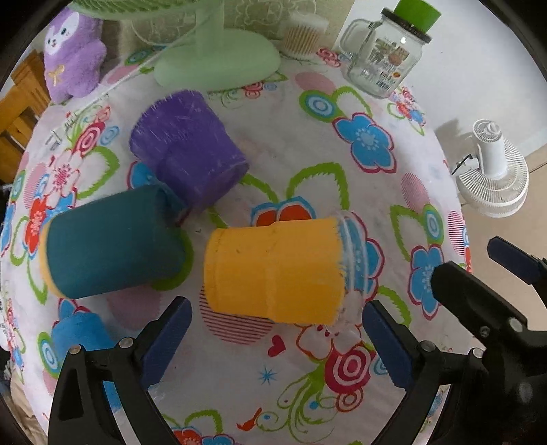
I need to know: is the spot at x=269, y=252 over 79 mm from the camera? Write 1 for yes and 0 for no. 1
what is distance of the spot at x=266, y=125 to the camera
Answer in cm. roughly 18.9 cm
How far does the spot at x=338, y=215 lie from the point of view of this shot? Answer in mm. roughly 180 mm
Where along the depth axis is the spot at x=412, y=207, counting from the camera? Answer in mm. roughly 201 mm
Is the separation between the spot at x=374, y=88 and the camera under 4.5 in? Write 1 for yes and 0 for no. 0
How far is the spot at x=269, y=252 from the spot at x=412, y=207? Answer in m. roughly 0.192 m
